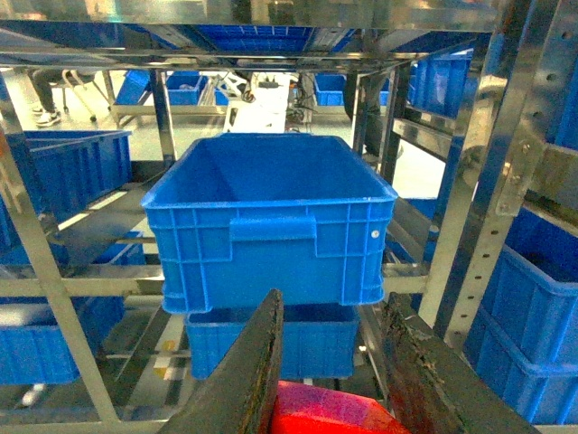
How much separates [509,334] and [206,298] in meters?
0.619

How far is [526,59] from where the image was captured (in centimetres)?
47.5

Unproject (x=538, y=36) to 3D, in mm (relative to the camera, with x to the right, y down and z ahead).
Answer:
(312, -241, 463)

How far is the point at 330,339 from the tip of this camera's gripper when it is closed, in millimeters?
812

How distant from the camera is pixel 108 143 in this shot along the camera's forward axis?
41.79 inches

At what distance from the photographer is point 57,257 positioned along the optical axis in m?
0.607

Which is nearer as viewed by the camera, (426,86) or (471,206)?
(471,206)

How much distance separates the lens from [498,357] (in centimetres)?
75.8

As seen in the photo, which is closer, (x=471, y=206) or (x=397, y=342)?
(x=397, y=342)

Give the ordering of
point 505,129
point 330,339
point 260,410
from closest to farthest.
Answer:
point 260,410
point 505,129
point 330,339

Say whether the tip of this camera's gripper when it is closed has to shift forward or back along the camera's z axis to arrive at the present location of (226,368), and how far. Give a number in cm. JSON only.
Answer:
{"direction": "back", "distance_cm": 3.1}

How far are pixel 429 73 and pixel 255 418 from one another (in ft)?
3.611

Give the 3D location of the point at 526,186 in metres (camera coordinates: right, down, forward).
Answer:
(0.370, -0.061, 0.578)

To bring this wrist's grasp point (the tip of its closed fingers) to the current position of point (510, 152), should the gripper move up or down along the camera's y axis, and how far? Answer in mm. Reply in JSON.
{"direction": "up", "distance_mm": 133}

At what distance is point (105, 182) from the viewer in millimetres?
1062

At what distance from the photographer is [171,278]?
47.5cm

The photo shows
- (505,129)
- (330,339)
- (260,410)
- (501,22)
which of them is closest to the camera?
(260,410)

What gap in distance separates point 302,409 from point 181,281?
1.392ft

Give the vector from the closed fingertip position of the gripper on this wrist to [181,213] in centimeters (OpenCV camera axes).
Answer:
(-14.5, -3.6, 33.9)

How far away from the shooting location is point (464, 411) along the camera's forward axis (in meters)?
0.061

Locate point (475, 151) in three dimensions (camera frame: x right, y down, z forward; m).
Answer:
(0.261, -0.106, 0.522)

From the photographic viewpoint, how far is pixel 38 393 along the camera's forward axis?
0.897 meters

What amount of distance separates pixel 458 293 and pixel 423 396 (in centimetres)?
68.6

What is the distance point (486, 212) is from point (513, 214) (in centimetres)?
4.8

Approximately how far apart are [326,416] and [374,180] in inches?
19.91

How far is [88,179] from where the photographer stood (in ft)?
3.177

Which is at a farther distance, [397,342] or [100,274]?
[100,274]
